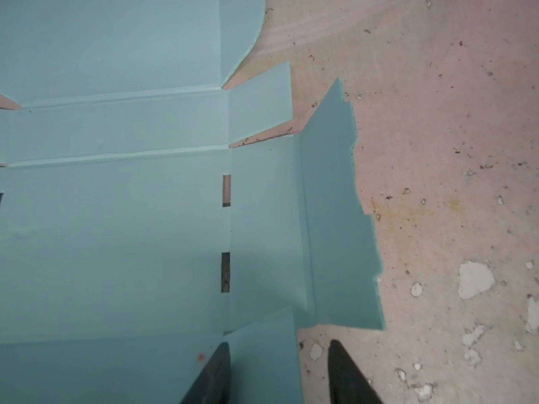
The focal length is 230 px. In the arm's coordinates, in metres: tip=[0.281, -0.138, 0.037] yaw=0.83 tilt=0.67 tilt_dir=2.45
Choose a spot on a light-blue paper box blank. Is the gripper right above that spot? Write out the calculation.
Light-blue paper box blank: pixel (103, 228)
Where the gripper would land: (277, 331)
Error right in the picture ≈ -0.109 m
Error up in the picture ≈ 0.056 m
Picture right, in the arm's axes = (cos(yaw), sin(yaw)) = (cos(0.83), sin(0.83)) = (0.675, 0.738)
Picture up, in the arm's axes = (-sin(yaw), cos(yaw)) = (-0.738, 0.675)
Move = error right × picture right + error up × picture up = -0.109 × (0.675, 0.738) + 0.056 × (-0.738, 0.675) = (-0.115, -0.043) m
Target = tip + move = (0.281, -0.138) + (-0.115, -0.043) = (0.166, -0.181) m
Length of the move = √((-0.115)² + (-0.043)²) = 0.123 m
Lined up (within 0.02 m)? 0.123 ≥ 0.02, so no
